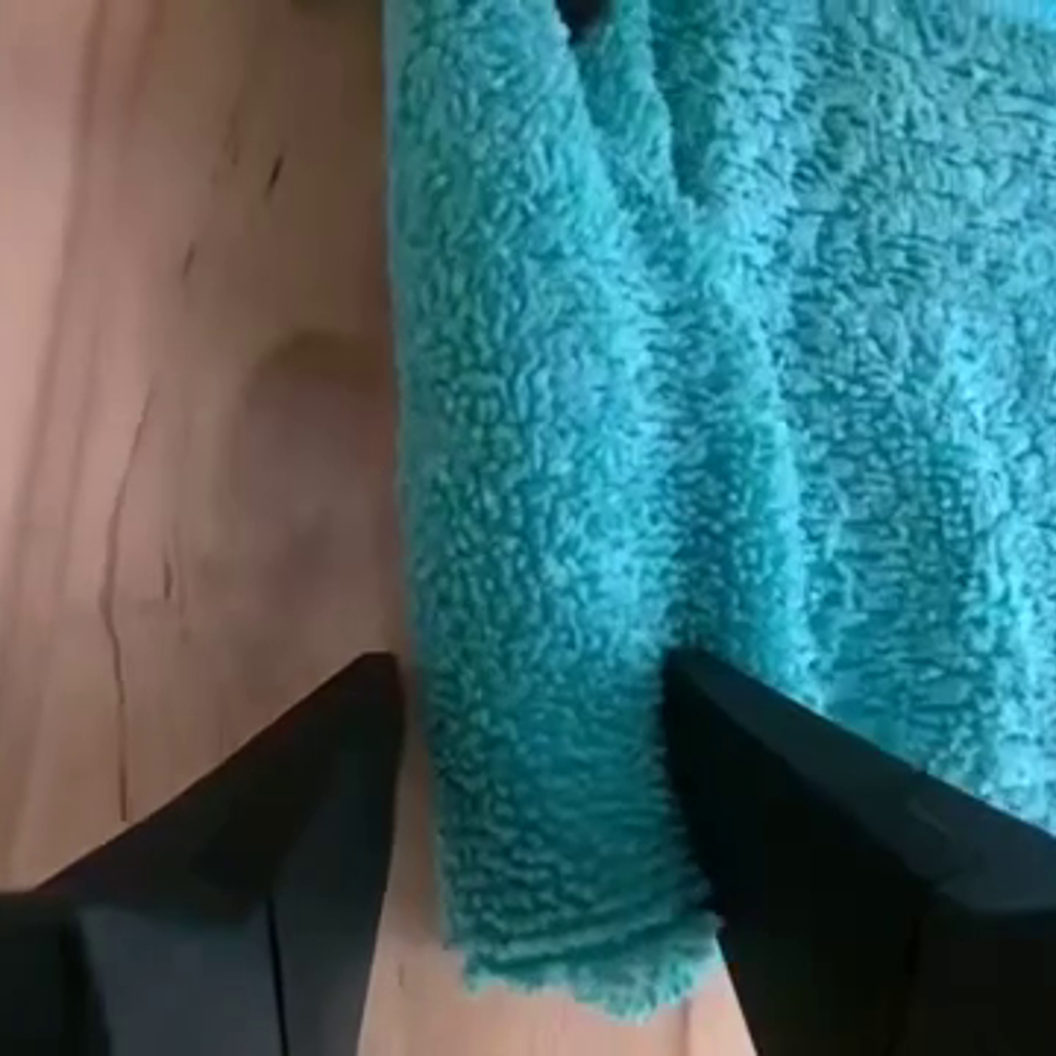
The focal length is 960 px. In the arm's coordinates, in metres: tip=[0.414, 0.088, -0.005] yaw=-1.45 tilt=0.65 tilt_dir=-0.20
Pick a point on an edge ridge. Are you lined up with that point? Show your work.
Edge ridge: pixel (538, 705)
Spot straight below the gripper: (530, 693)
Error right in the picture ≈ -0.002 m
Error up in the picture ≈ -0.003 m
Picture right, in the arm's axes = (cos(yaw), sin(yaw)) = (cos(-1.45), sin(-1.45)) = (0.121, -0.993)
Picture up, in the arm's axes = (-sin(yaw), cos(yaw)) = (0.993, 0.121)
Move = error right * picture right + error up * picture up = -0.002 * (0.121, -0.993) + (-0.003) * (0.993, 0.121) = (-0.003, 0.002) m
New position = tip + move = (0.414, 0.088) + (-0.003, 0.002) = (0.411, 0.090) m
Distance to move = sqrt((-0.003)^2 + 0.002^2) = 0.004 m
Lined up (within 0.02 m)? 0.004 < 0.02, so yes
